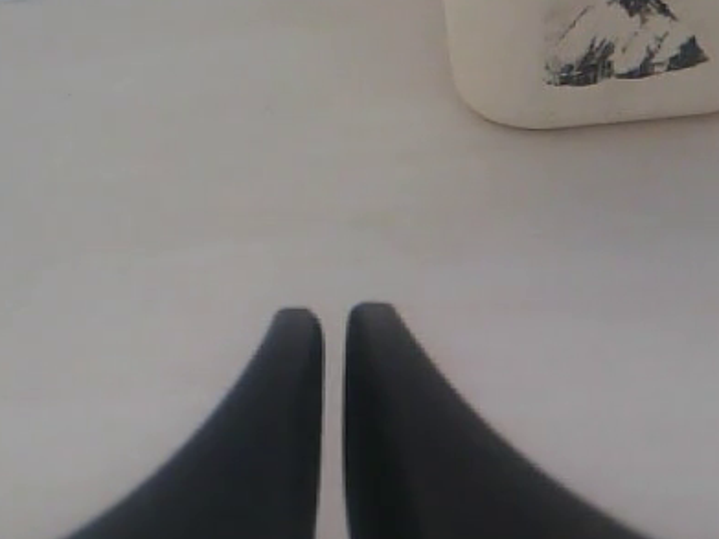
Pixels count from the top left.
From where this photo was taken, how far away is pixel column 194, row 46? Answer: 0.58 m, roughly.
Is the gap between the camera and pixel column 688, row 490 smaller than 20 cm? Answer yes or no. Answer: No
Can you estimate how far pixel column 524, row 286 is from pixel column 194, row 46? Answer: ~0.31 m
